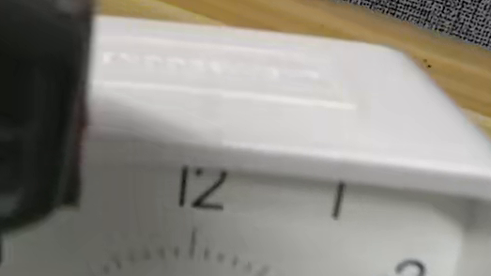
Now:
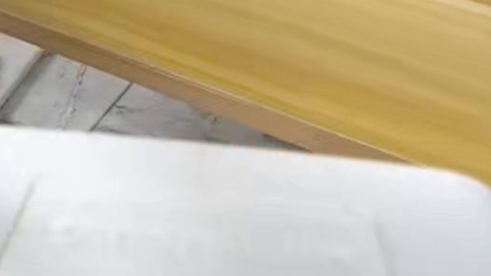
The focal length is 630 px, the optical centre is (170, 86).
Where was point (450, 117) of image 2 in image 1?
hidden
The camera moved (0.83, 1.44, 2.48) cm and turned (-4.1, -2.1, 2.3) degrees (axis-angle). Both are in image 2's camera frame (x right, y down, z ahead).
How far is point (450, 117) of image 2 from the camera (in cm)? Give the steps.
Same point in image 1: hidden, so can't triangulate
Estimated depth ≈ 23.2 cm
